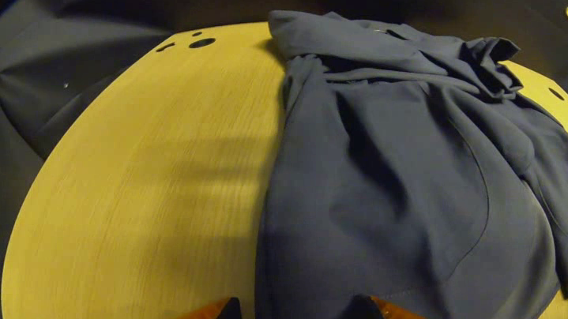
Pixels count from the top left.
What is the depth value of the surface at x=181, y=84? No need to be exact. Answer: 324 mm.
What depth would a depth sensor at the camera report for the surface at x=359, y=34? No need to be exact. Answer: 281 mm.
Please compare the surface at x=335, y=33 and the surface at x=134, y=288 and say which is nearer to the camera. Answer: The surface at x=134, y=288.
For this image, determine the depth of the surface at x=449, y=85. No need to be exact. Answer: 182 mm.
